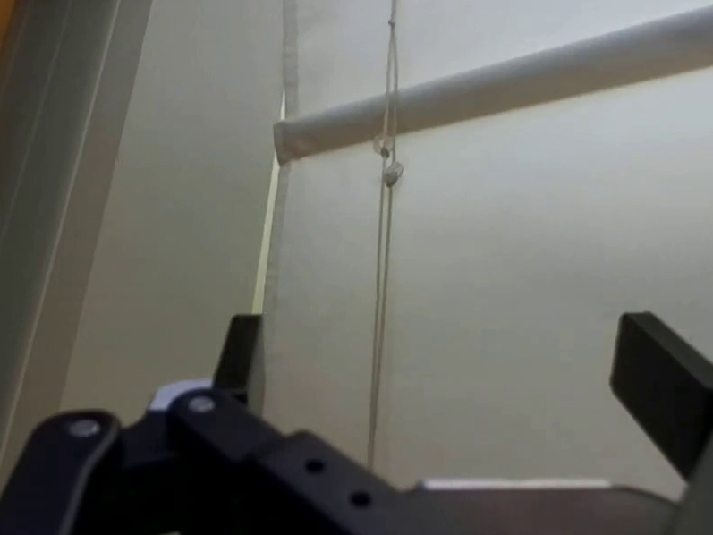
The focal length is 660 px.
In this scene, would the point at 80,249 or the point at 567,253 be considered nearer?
the point at 567,253

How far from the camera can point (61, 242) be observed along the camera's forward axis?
0.456 meters

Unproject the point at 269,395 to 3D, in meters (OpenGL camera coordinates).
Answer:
(-0.042, -0.061, -0.314)

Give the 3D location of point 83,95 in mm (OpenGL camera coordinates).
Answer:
(-214, 135, -502)

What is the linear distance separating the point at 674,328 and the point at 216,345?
21.9 cm

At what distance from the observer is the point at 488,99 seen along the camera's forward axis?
29.7cm

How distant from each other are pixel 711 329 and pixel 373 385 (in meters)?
0.130

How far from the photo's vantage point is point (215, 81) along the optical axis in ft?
1.380

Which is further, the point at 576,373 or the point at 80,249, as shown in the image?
the point at 80,249

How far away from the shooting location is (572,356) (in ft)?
0.814

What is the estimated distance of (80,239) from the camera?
0.444 m

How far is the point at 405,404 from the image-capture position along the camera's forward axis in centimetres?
27.6

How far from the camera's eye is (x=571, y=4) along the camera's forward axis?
28.9cm

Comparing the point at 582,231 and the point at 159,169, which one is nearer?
the point at 582,231

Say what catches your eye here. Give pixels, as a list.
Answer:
- knotted cord (394,174)

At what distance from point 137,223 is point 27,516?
0.349m

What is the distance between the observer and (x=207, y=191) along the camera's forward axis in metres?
0.391

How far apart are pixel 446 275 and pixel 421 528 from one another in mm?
211
